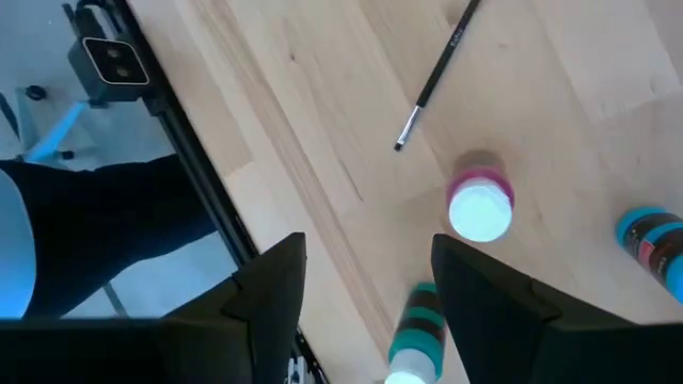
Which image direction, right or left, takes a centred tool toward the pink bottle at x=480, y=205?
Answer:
right
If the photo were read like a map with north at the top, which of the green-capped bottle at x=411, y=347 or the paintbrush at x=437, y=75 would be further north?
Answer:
the paintbrush
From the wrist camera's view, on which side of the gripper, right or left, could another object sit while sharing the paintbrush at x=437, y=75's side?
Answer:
right
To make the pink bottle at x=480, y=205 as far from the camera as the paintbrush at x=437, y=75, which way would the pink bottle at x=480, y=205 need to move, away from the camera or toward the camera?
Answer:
away from the camera
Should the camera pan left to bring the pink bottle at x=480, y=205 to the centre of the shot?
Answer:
no
